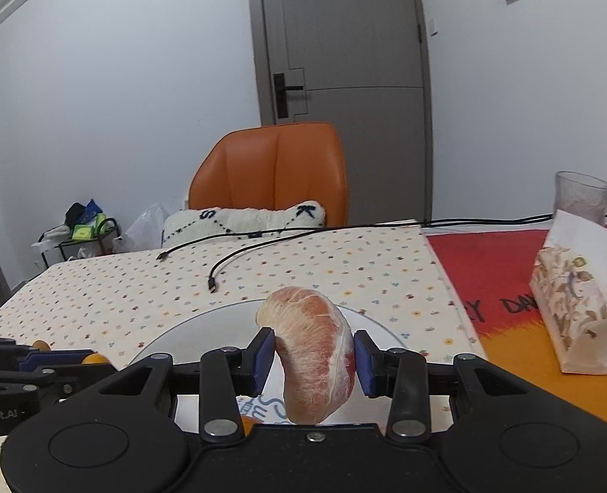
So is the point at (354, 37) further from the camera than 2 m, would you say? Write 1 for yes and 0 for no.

0

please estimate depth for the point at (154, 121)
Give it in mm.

1558 mm.

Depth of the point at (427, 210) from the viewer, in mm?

1719 mm.

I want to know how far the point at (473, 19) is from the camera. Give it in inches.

33.5 in.

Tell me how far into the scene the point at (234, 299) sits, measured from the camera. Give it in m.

0.351 m.

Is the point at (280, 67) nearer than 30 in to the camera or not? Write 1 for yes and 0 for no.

0

